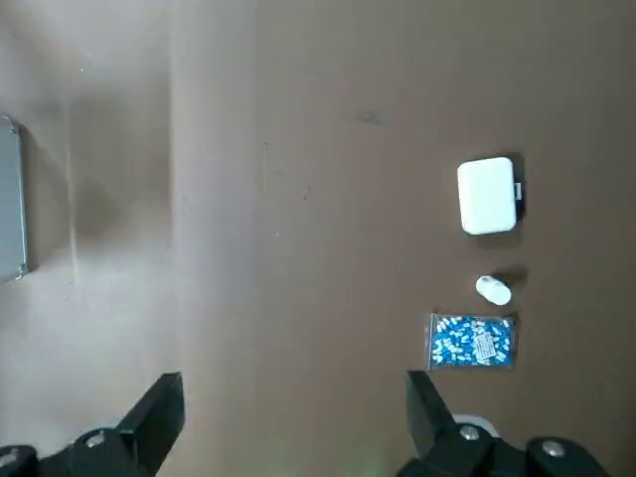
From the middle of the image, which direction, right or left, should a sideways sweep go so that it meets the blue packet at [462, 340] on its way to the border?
Right
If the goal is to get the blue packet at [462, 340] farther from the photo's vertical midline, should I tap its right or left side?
Left
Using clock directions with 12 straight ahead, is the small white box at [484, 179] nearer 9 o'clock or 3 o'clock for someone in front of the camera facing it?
9 o'clock
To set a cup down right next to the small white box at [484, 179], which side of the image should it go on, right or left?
Right
